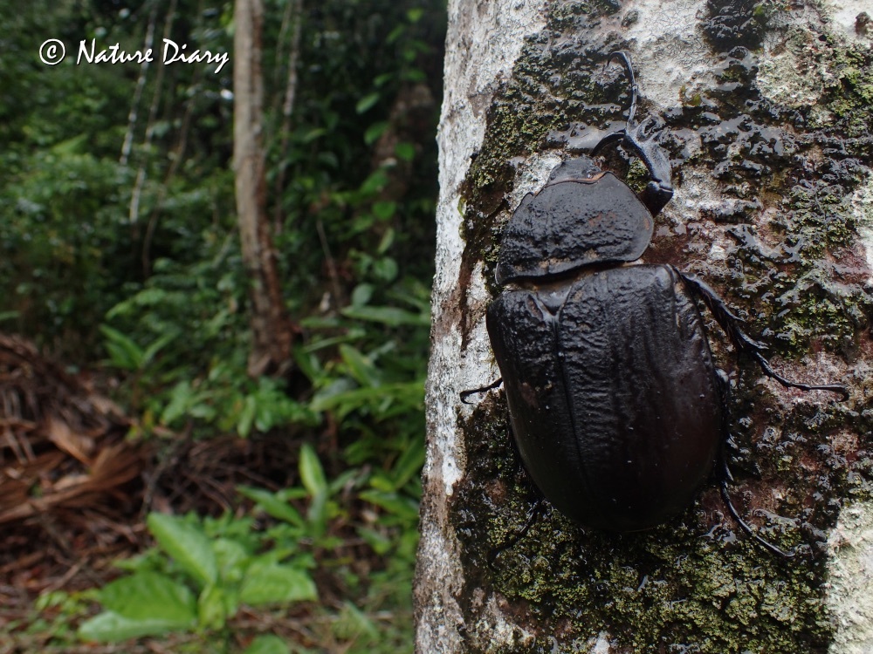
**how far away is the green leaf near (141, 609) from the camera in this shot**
The depth is 979 mm.

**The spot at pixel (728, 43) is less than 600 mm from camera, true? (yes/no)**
yes

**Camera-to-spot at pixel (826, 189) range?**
I'd say 430 mm.

